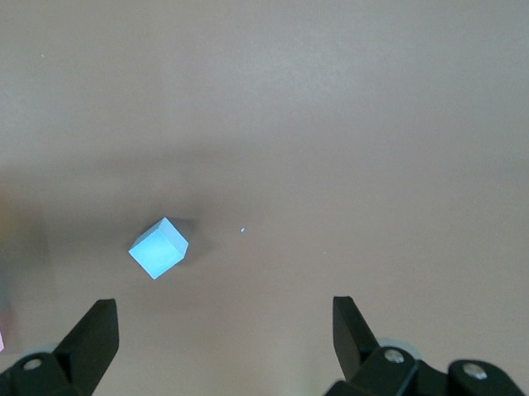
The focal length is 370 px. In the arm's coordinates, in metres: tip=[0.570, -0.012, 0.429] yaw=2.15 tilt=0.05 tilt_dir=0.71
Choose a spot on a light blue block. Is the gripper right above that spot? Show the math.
Light blue block: at (160, 249)
Where the gripper would land: (238, 164)
Offset right in the image ≈ -0.121 m
Offset up in the image ≈ -0.119 m
Image right, in the arm's axes = (cos(yaw), sin(yaw)) = (cos(2.15), sin(2.15)) = (-0.547, 0.837)
Image up, in the arm's axes = (-sin(yaw), cos(yaw)) = (-0.837, -0.547)
Move = offset right × image right + offset up × image up = -0.121 × (-0.547, 0.837) + (-0.119) × (-0.837, -0.547) = (0.166, -0.036) m
Target = tip + move = (0.570, -0.012) + (0.166, -0.036) = (0.736, -0.048) m
Length of the move = √(0.166² + (-0.036)²) = 0.170 m
Lined up (within 0.02 m)? 0.170 ≥ 0.02, so no
